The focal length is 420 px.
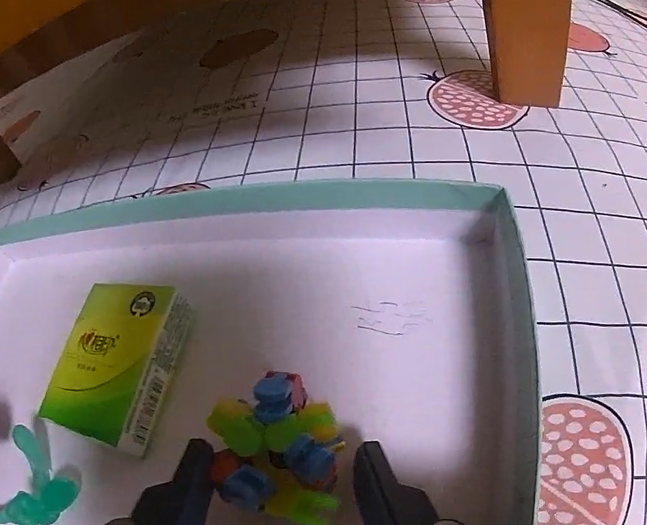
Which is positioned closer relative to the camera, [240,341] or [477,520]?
[477,520]

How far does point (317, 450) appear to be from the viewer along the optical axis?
103 mm

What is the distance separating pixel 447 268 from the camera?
0.157 meters

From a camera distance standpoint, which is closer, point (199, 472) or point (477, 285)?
point (199, 472)

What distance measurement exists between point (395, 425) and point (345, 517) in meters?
0.034

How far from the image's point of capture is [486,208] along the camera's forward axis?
15.5 cm

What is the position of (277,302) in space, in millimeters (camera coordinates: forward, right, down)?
(161, -18, 15)

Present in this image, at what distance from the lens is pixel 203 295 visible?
169 mm

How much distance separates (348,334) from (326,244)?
42mm

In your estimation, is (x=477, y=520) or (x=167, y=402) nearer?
(x=477, y=520)

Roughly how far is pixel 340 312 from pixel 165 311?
6.4 cm

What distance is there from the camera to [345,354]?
5.70 inches

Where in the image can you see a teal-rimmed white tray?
[518, 296]

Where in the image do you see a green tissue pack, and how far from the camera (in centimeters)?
[119,364], 13.6 centimeters

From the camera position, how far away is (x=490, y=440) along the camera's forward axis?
119 mm

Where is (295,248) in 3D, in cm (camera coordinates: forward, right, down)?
(17.4, -1.2, -0.6)

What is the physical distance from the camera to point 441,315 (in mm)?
147

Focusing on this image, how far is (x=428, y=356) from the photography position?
0.457 feet

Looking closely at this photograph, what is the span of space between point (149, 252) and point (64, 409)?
8.6 centimetres
